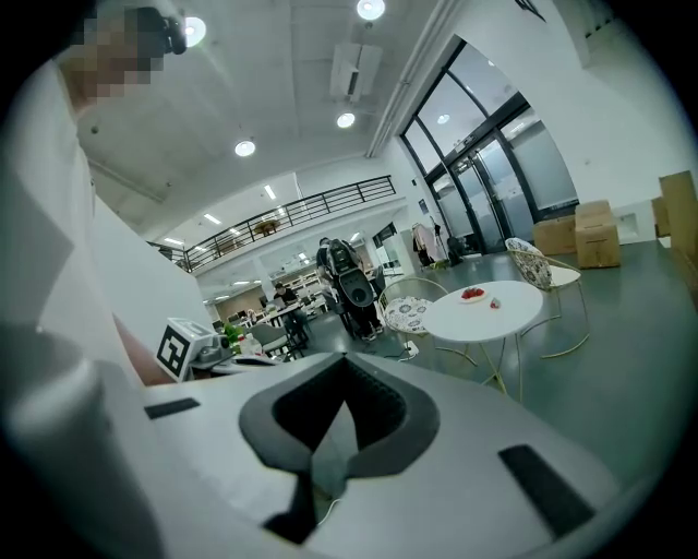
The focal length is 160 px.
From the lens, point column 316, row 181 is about 4.9 meters away.
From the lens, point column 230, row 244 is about 4.6 meters away.
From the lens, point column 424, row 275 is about 4.3 meters away.
